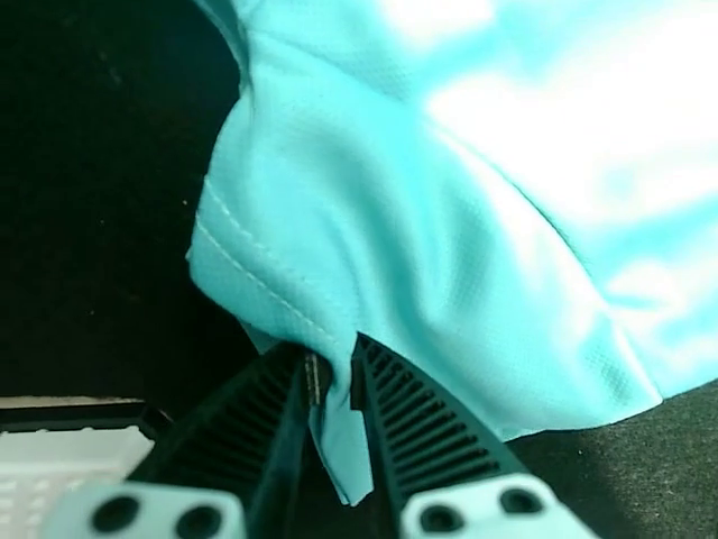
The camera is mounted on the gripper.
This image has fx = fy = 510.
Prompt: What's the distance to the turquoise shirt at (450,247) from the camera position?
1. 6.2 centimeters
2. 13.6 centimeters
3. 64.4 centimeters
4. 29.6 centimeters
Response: 2

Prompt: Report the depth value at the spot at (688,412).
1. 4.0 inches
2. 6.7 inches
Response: 2

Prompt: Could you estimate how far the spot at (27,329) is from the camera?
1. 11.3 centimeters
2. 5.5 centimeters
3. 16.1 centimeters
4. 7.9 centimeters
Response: 3

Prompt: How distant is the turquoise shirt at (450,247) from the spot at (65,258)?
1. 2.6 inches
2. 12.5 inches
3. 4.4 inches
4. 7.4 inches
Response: 3

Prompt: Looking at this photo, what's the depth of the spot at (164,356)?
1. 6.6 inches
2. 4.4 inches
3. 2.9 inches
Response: 1

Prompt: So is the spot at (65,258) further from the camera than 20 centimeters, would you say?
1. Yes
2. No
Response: 2

